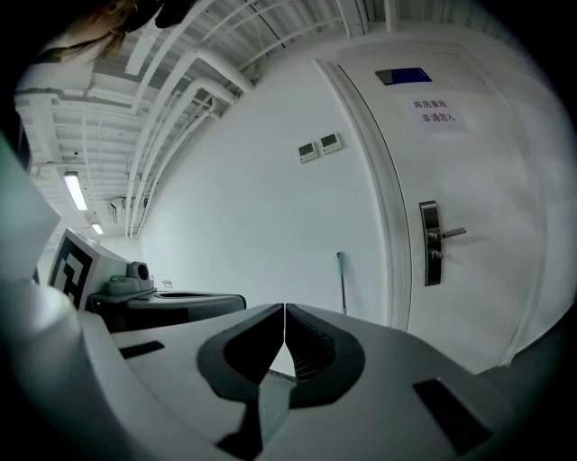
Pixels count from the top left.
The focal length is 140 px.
Measured in 3D, the distance from pixel [308, 148] to pixel [402, 250] is 61.2 cm.
The camera is separated from pixel [175, 216] by 137.6 cm.
The camera is separated from pixel [229, 173] by 86.1 cm.
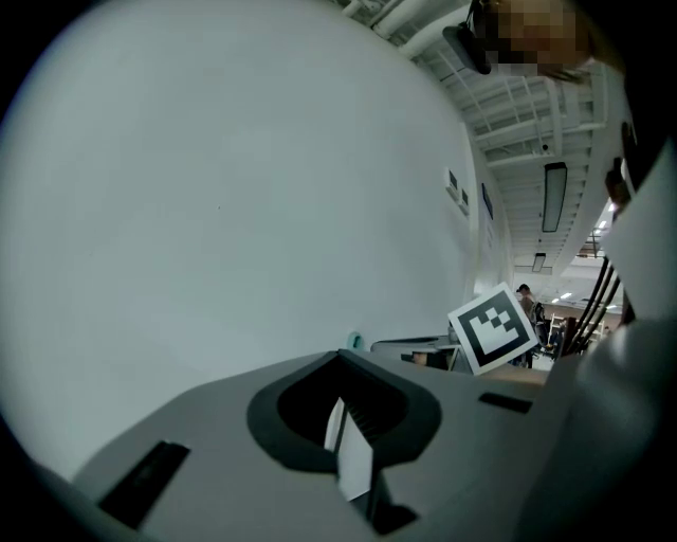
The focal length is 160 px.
Measured in 3D, the distance from pixel [195, 307] to pixel [321, 170] is 23.7 cm.
The camera is separated from pixel [273, 300] by 18.4 cm.
The camera is separated from pixel [415, 306] by 33.7 cm.
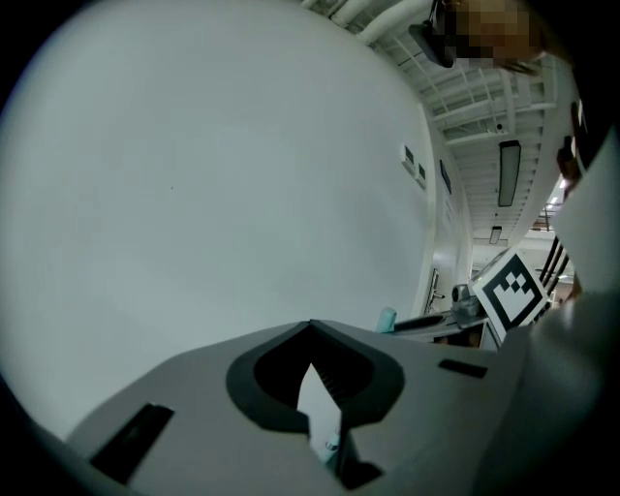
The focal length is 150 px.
Measured in 3D, the distance from pixel [185, 273] to pixel [231, 178] is 13.6 cm.
The camera is separated from pixel [185, 273] by 14.8 cm.
The camera is separated from pixel [245, 252] by 18.7 cm.
